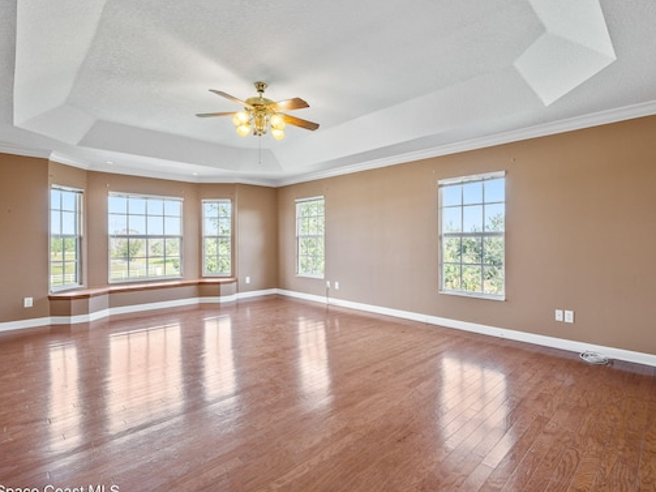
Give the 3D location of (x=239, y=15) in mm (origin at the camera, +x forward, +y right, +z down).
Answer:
(2510, -602, -1601)

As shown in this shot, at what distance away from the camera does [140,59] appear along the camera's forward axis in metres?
3.22

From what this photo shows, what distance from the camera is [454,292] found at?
496cm

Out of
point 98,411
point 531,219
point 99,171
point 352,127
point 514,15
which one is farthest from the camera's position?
point 99,171

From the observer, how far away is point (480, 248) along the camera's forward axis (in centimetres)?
469

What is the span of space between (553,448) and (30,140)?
652cm

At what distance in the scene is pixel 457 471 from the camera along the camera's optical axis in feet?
6.38

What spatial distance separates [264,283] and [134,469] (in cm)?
608

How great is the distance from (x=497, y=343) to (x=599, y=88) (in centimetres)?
290

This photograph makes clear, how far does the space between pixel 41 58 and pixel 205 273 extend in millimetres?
5157

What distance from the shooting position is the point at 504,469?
194cm

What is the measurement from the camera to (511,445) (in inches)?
84.8

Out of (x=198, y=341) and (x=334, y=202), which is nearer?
(x=198, y=341)

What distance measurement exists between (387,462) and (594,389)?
81.0 inches

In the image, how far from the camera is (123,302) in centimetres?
661

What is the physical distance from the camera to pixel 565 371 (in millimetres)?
3263

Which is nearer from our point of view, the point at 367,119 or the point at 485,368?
the point at 485,368

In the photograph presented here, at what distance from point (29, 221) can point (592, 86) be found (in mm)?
7156

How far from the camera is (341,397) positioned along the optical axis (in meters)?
2.95

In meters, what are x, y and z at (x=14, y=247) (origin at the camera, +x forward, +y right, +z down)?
(5.45, -4.35, 0.01)

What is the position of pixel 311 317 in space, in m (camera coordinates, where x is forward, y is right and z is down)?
(5.95, -0.25, 1.17)

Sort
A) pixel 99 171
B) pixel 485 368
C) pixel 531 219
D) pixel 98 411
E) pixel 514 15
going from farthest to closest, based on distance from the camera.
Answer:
pixel 99 171 → pixel 531 219 → pixel 485 368 → pixel 98 411 → pixel 514 15

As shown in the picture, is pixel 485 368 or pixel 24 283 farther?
pixel 24 283
